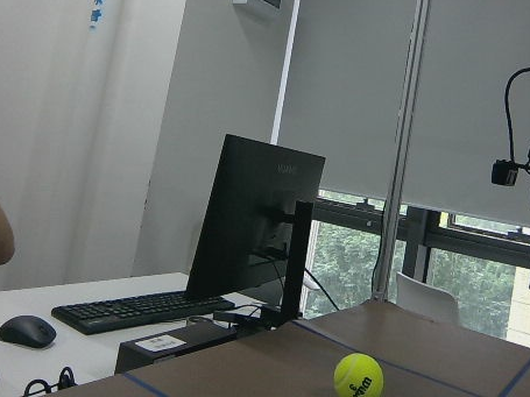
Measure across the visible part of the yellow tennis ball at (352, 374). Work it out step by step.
True size ≈ 6.5 cm
Endpoints: (334, 374), (382, 374)
Size in the image = 382 - 334 = 48 px
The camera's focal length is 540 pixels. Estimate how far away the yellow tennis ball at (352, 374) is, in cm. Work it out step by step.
Depth = focal length · true size / size in the image = 540 · 6.5 / 48 = 73.1 cm
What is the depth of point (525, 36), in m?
2.511
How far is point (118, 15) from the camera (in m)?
2.459
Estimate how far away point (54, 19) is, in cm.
243.4
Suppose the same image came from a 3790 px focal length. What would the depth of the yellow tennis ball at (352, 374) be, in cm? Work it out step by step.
Depth = focal length · true size / size in the image = 3790 · 6.5 / 48 = 513.2 cm
